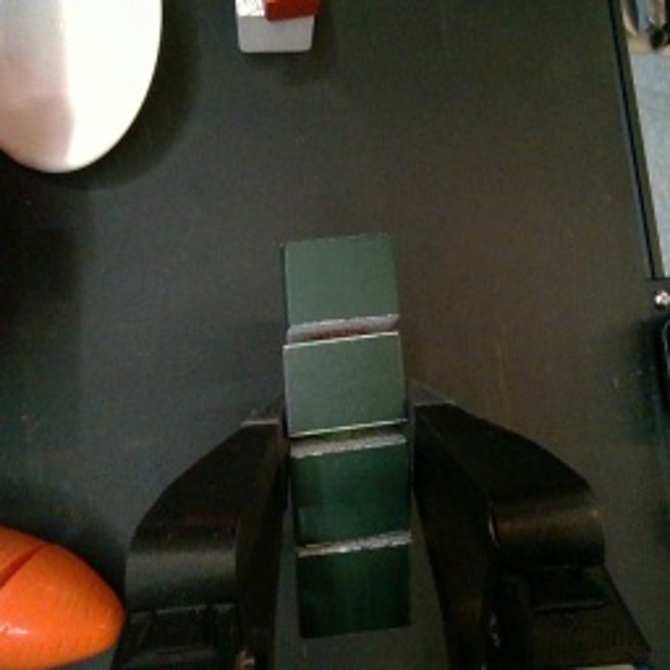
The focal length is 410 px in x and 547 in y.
the white bowl at (79, 79) depth from viewpoint (mm)	188
sensor-to-pixel (40, 375) distance (mm)	181
depth at pixel (202, 592) (mm)	69
lens-to-pixel (629, 200) distance (mm)	223
camera range to pixel (399, 85) (mm)	211
pixel (85, 45) camera depth (mm)	190
pixel (652, 569) depth from viewpoint (mm)	213
pixel (249, 278) camera depth (mm)	195
